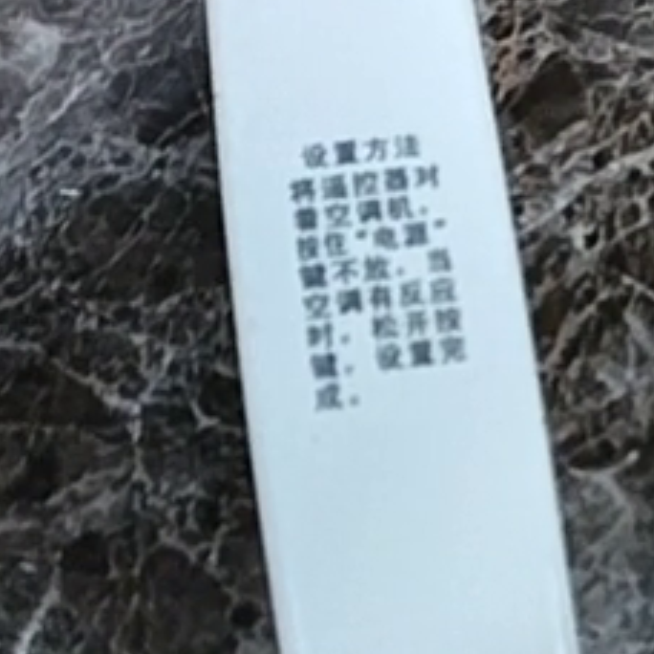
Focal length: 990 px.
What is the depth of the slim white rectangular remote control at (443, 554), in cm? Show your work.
Real size ≈ 2.8 cm
Edge pixels: (272, 579), (561, 538)
Size in pixels = sqrt((561 - 272)^2 + (579 - 538)^2) = 292 px
Depth = focal length * real size / size in pixels = 990 * 2.8 / 292 = 9.5 cm
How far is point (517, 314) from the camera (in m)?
0.094
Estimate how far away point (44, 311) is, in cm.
11.5
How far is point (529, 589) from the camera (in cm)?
9.3
